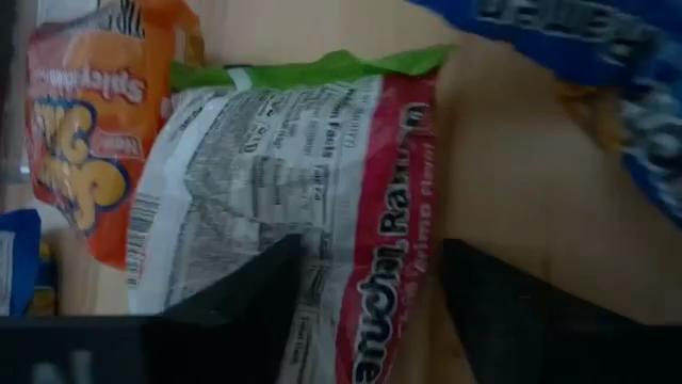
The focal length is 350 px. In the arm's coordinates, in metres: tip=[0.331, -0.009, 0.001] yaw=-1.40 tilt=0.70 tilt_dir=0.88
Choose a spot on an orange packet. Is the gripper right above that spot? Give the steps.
Orange packet: at (90, 139)
Going straight down, the gripper lands at: (375, 255)
Offset right in the image: about -0.100 m
Offset up in the image: about 0.044 m
Image right, in the arm's axes = (cos(yaw), sin(yaw)) = (cos(-1.40), sin(-1.40)) = (0.170, -0.985)
Image up, in the arm's axes = (-sin(yaw), cos(yaw)) = (0.985, 0.170)
Move = offset right * image right + offset up * image up = -0.100 * (0.170, -0.985) + 0.044 * (0.985, 0.170) = (0.026, 0.106) m
Goal = tip + move = (0.331, -0.009) + (0.026, 0.106) = (0.357, 0.097) m
Length of the move = sqrt(0.026^2 + 0.106^2) = 0.109 m
Lined up (within 0.02 m)? 0.109 >= 0.02, so no
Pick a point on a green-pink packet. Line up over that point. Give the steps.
Green-pink packet: at (288, 181)
Going straight down, the gripper lands at: (375, 255)
Offset right in the image: about -0.014 m
Offset up in the image: about 0.021 m
Image right, in the arm's axes = (cos(yaw), sin(yaw)) = (cos(-1.40), sin(-1.40)) = (0.170, -0.985)
Image up, in the arm's axes = (-sin(yaw), cos(yaw)) = (0.985, 0.170)
Move = offset right * image right + offset up * image up = -0.014 * (0.170, -0.985) + 0.021 * (0.985, 0.170) = (0.018, 0.017) m
Goal = tip + move = (0.331, -0.009) + (0.018, 0.017) = (0.349, 0.008) m
Length of the move = sqrt(0.018^2 + 0.017^2) = 0.025 m
Lined up to begin with (within 0.02 m)? 0.025 >= 0.02, so no
